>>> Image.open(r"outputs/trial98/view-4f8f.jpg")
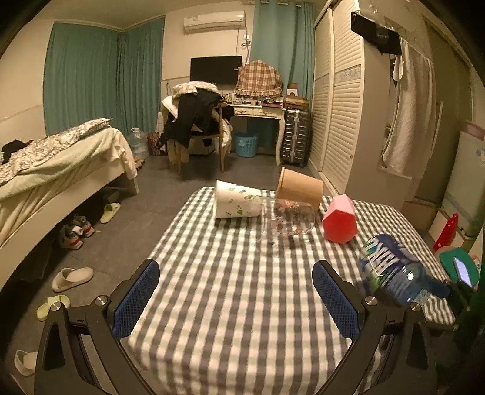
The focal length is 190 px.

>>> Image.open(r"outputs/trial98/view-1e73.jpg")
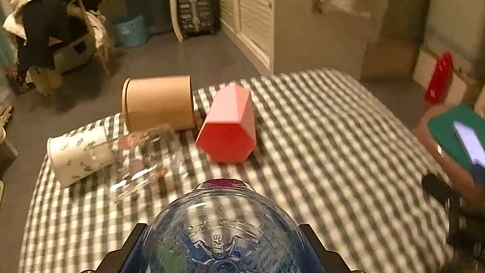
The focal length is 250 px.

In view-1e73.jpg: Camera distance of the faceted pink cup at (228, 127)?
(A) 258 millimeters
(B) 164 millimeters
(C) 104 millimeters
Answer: A
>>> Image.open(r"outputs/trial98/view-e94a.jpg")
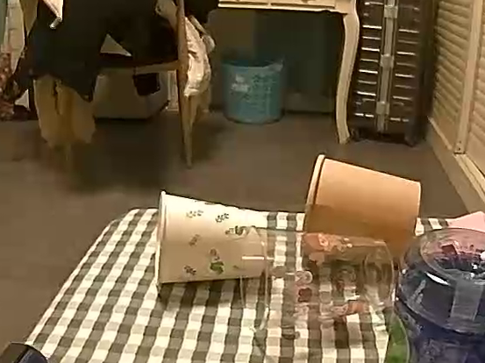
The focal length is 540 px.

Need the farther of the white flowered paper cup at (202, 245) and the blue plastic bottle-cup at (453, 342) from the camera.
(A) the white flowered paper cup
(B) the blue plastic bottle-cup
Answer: A
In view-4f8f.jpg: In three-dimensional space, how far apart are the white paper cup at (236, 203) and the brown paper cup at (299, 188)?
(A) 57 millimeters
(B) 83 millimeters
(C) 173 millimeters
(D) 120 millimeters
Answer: D
